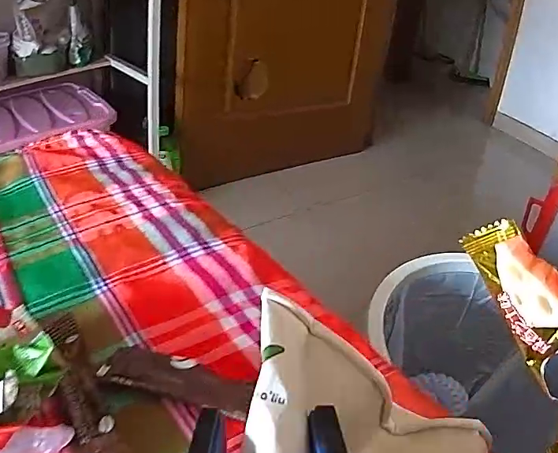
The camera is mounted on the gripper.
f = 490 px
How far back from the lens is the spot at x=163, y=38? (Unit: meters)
1.179
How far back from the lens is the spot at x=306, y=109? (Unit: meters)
1.511
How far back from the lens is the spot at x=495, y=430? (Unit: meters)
0.435
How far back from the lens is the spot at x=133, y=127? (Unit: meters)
1.244
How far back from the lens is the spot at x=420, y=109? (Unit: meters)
2.445
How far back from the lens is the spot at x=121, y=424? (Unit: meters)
0.200
